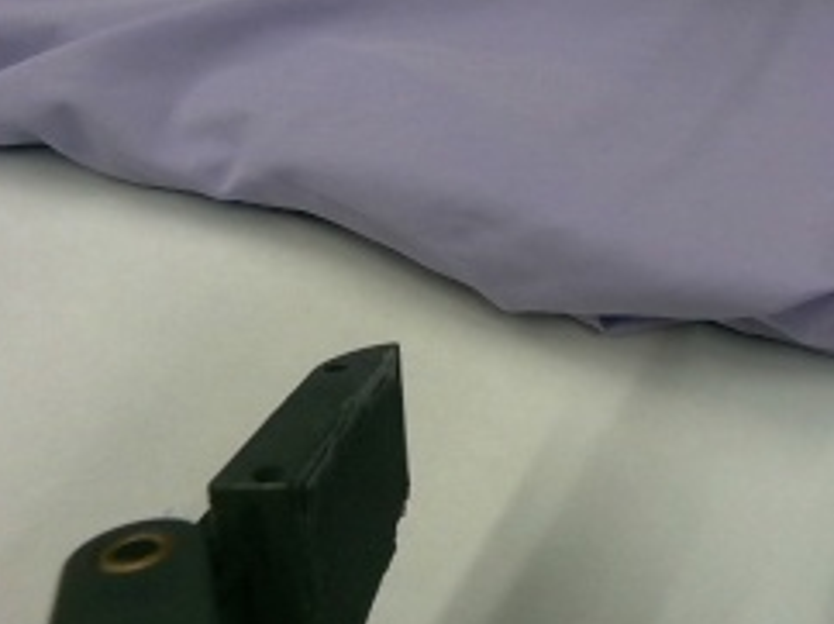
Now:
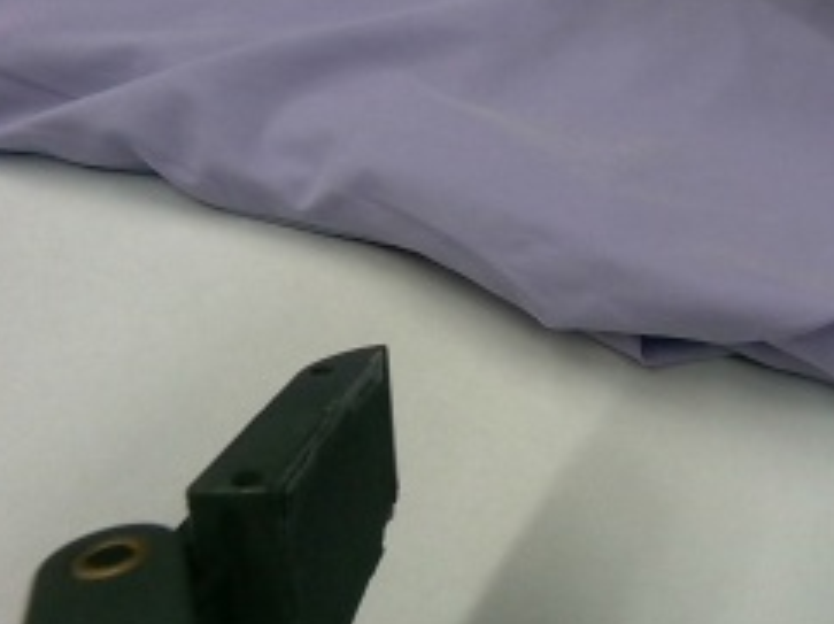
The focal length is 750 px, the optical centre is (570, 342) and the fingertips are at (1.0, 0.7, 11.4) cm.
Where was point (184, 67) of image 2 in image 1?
[84, 41]
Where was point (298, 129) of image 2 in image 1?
[214, 106]
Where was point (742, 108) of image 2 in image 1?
[711, 53]
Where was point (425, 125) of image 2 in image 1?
[357, 95]
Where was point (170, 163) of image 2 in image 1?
[77, 150]
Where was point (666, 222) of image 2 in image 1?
[626, 183]
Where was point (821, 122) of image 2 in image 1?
[796, 63]
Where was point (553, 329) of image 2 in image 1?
[508, 311]
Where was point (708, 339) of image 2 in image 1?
[675, 316]
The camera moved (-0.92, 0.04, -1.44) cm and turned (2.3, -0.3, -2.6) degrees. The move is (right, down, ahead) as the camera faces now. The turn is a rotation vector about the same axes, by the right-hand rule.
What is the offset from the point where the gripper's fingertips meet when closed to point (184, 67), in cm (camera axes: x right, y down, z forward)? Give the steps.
In image 1: (84, 41)
Lens distortion: small
With the camera's turn undone = (84, 41) rotated by (-2.3, 0.3, 2.6) degrees = (110, 55)
Shift in x = 110 − 184 = -74 px
Pixels from centre = 110 − 570 = -460 px
Depth = (focal length × move right − pixels from centre × move ahead) / shift = (750 × (-0.92) − (-460) × (-1.44)) / (-74) = (-690 − 662.4) / (-74) = -1352.4 / (-74) = 18.3 cm
Right of the camera ≈ -9.6 cm
Down from the camera ≈ -6.8 cm
From the fingertips = (right, down, depth) − fingertips = (-9.6, -6.8, 18.3) − (1.0, 0.7, 11.4) = (-10.6, -7.5, 6.9) cm
If I closed now, would that point be between the fingertips? no
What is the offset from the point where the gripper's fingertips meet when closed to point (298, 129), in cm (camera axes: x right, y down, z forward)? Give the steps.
In image 1: (214, 106)
Lens distortion: small
With the camera's turn undone = (214, 106) rotated by (-2.3, 0.3, 2.6) degrees = (233, 124)
Shift in x = 233 − 298 = -65 px
Pixels from centre = 233 − 570 = -337 px
Depth = (focal length × move right − pixels from centre × move ahead) / shift = (750 × (-0.92) − (-337) × (-1.44)) / (-65) = (-690 − 485.28) / (-65) = -1175.28 / (-65) = 18.1 cm
Right of the camera = (x − centre x) × depth / focal length = (298 − 570) × 18.1 / 750 = -6.6 cm
Down from the camera = (y − centre y) × depth / focal length = (129 − 342) × 18.1 / 750 = -5.1 cm
From the fingertips = (right, down, depth) − fingertips = (-6.6, -5.1, 18.1) − (1.0, 0.7, 11.4) = (-7.6, -5.8, 6.7) cm
If I closed now, would that point be between the fingertips? no
